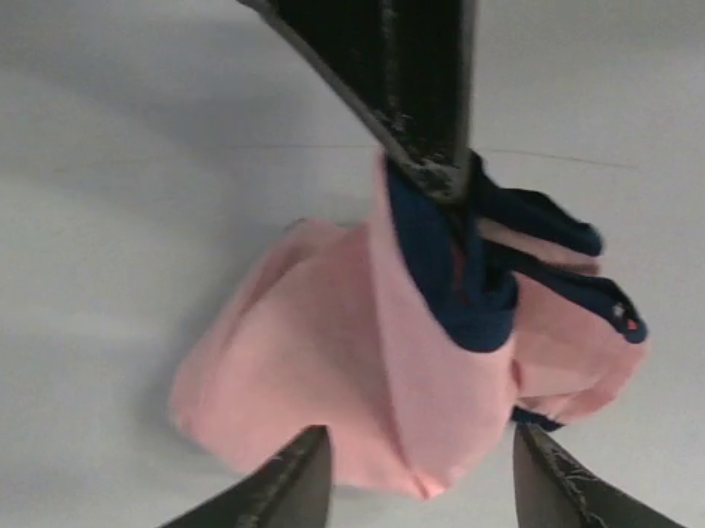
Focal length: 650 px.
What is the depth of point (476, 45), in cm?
28.1
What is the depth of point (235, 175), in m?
0.29
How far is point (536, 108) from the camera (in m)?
0.28
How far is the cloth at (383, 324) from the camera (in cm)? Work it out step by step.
True size ≈ 12.1 cm
Edge pixels: (331, 224), (462, 474)
Size in the image = √((462 - 331)² + (474 - 224)²) = 282 px
Distance = focal length · true size / size in the image = 650 · 12.1 / 282 = 27.9 cm
